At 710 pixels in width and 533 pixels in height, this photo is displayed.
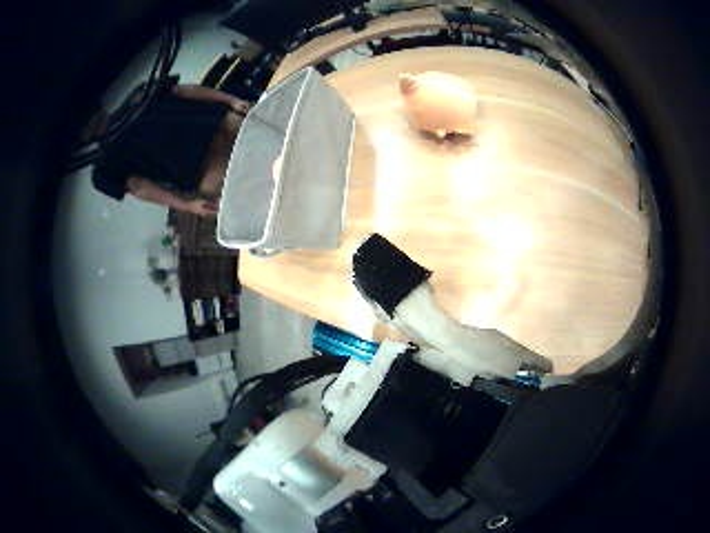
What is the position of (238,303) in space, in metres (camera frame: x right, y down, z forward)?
(-1.906, 0.676, 2.339)

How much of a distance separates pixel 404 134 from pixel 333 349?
526 millimetres

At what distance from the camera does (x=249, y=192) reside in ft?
1.137

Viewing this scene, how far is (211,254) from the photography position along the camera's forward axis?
1783 millimetres

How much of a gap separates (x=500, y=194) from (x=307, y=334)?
5.377ft

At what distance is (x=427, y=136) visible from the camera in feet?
0.778

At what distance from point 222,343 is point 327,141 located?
11.137ft

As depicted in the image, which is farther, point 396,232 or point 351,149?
point 351,149

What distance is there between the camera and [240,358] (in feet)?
7.801

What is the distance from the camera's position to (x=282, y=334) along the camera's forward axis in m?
1.660

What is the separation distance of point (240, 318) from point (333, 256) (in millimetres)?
2751

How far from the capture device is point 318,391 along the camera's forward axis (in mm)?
1416

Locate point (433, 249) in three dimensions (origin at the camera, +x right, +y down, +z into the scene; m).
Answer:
(0.122, -0.019, 0.242)

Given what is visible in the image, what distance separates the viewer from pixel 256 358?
80.48 inches

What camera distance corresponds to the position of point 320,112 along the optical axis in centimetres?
21.8

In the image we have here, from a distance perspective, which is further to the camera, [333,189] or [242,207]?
[242,207]

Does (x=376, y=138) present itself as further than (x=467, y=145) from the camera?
Yes
